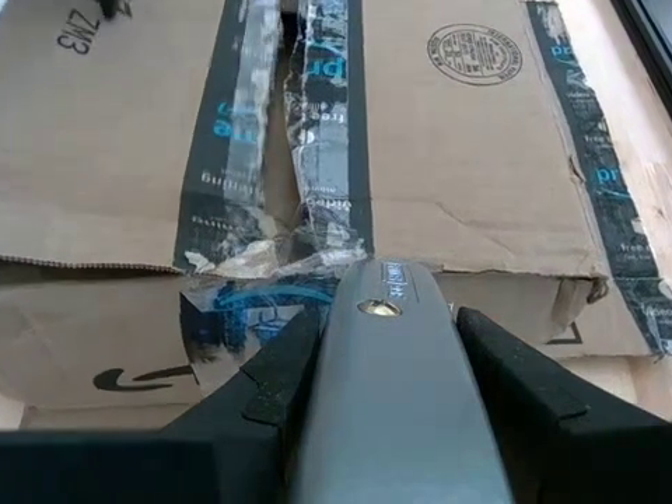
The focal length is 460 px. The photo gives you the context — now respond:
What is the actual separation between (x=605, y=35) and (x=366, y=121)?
342 mm

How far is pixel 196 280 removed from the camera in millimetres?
128

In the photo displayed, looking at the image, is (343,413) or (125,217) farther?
(125,217)

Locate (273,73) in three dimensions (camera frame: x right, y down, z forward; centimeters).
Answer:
(-2.4, -6.9, 17.7)

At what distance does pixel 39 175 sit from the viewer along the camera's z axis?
138 millimetres

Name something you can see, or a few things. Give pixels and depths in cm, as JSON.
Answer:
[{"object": "dark printed tape strip", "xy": [216, 126], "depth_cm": 15.6}]

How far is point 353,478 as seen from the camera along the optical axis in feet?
0.173

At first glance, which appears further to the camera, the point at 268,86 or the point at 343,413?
the point at 268,86

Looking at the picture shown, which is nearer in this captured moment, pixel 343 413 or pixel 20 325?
pixel 343 413

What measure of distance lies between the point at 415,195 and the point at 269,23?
97mm

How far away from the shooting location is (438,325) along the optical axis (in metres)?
0.085

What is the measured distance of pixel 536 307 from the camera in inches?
6.20

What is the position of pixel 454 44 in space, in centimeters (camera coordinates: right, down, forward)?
(5.0, -8.8, 19.2)

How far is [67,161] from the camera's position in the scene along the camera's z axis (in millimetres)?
142

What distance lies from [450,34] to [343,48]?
0.049 meters

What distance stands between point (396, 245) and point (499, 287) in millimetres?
37

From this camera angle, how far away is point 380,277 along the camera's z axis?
0.337 ft

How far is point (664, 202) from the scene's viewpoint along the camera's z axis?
0.308m
